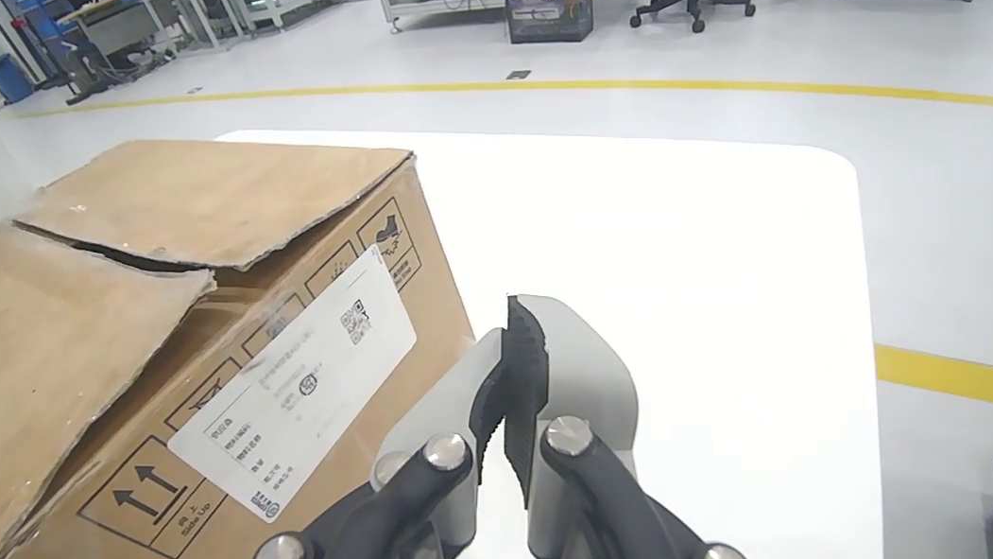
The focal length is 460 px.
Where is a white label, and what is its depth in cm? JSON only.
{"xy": [276, 420], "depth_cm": 20.8}
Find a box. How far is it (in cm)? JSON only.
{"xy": [133, 312], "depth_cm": 17.6}
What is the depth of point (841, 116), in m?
1.673
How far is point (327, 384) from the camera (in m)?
0.231
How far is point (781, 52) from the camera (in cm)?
213.6
